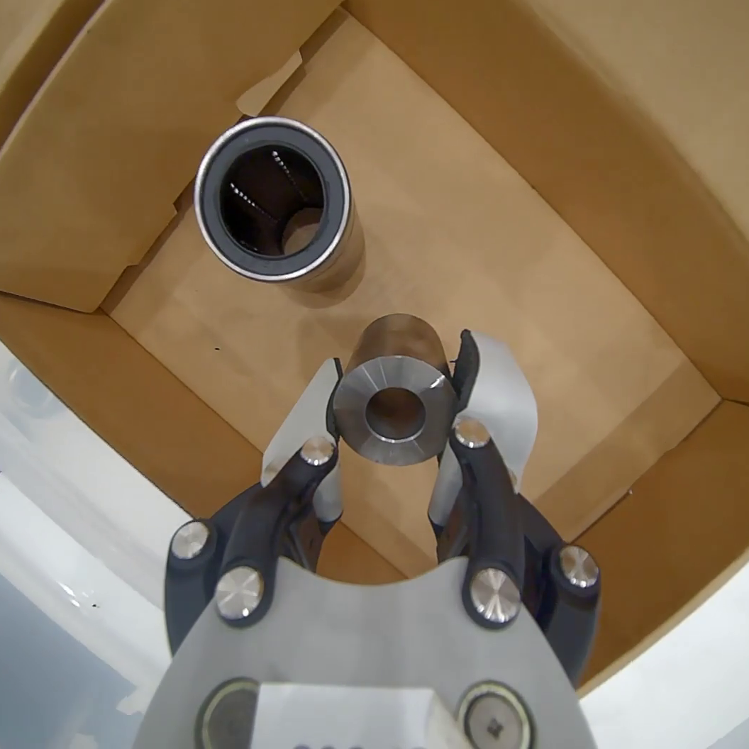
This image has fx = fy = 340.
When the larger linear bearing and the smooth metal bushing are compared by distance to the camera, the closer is the smooth metal bushing.
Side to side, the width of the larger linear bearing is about 5.0 centimetres.
